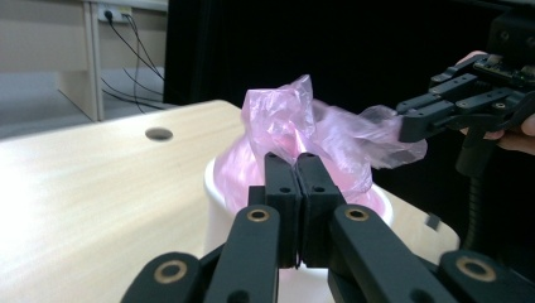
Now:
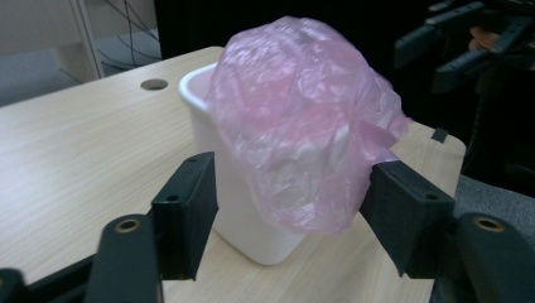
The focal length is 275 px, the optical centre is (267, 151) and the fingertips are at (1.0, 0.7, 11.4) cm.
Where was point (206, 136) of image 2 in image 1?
[219, 226]
